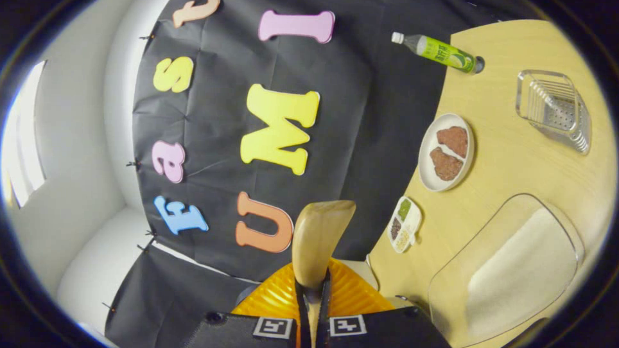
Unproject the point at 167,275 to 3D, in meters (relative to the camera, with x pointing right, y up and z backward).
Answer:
(-0.835, -0.674, -0.854)

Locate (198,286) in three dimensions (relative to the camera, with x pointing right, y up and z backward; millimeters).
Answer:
(-619, -705, -858)

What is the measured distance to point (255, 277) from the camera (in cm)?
95.9

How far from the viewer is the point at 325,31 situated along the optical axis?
1.876 feet

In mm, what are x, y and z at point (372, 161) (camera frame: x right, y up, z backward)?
(234, 53, -745)

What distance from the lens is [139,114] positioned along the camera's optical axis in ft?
2.549

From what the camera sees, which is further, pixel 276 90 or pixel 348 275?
pixel 276 90

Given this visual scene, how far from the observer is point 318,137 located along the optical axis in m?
0.759

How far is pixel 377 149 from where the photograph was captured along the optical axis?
0.728m

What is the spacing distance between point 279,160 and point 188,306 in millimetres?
1007

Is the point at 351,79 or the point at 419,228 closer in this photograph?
the point at 419,228

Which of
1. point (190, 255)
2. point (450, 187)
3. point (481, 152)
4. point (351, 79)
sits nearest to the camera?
point (481, 152)

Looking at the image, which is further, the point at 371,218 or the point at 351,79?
the point at 371,218

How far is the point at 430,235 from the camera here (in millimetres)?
433

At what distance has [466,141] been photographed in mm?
342

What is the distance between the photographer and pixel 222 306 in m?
0.786

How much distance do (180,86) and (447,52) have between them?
99.3cm

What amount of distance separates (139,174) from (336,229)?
1.281 meters

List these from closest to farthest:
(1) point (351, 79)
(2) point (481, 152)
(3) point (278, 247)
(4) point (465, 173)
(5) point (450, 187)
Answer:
(2) point (481, 152) < (4) point (465, 173) < (5) point (450, 187) < (1) point (351, 79) < (3) point (278, 247)

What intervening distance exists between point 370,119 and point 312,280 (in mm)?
698

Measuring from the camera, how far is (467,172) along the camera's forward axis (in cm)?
34.6

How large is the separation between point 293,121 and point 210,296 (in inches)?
42.49

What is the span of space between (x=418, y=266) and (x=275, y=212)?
62.7 cm
